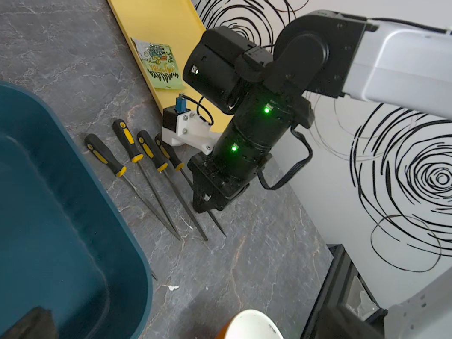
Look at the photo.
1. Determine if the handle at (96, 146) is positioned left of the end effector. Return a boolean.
True
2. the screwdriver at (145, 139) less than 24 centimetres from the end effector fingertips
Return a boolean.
False
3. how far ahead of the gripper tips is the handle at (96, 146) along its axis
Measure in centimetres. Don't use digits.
Twenty-six centimetres.
